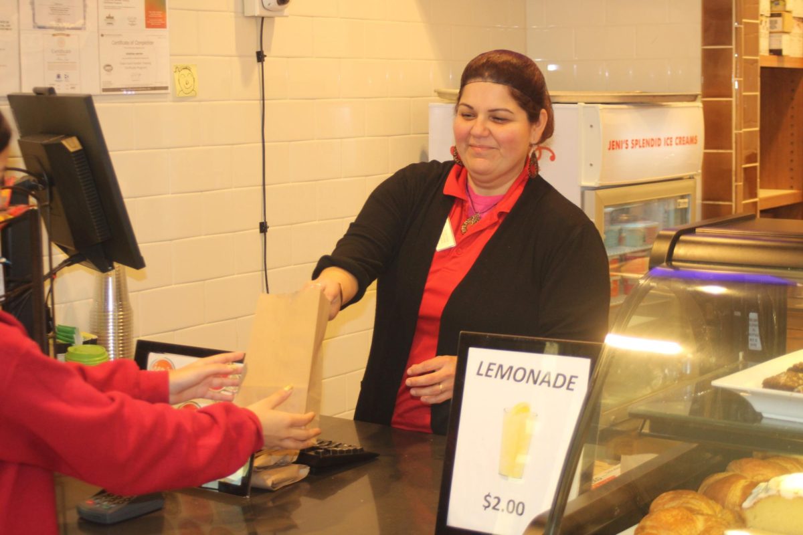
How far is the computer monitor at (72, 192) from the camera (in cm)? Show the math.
Opposite edges: (46, 91), (104, 272)
Actual size ≈ 38.1 cm
Size in pixels = sqrt((104 - 46)^2 + (272 - 91)^2) = 190 px
Focal length ≈ 950 px
Distance from the camera = focal length * actual size / size in pixels = 950 * 38.1 / 190 = 190.5 cm
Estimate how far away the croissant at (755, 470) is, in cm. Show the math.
Opposite edges: (727, 465), (792, 471)
Actual size ≈ 9.9 cm
Size in pixels = sqrt((792 - 727)^2 + (471 - 465)^2) = 65 px
Distance from the camera = focal length * actual size / size in pixels = 950 * 9.9 / 65 = 144.7 cm
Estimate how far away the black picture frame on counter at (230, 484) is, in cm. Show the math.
Opposite edges: (167, 343), (247, 495)
Actual size ≈ 35.6 cm
Size in pixels = sqrt((247 - 167)^2 + (495 - 343)^2) = 172 px
Distance from the camera = focal length * actual size / size in pixels = 950 * 35.6 / 172 = 196.6 cm
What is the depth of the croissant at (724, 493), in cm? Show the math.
Opposite edges: (707, 477), (746, 499)
Actual size ≈ 6.7 cm
Size in pixels = sqrt((746 - 707)^2 + (499 - 477)^2) = 45 px
Distance from the camera = focal length * actual size / size in pixels = 950 * 6.7 / 45 = 141.4 cm
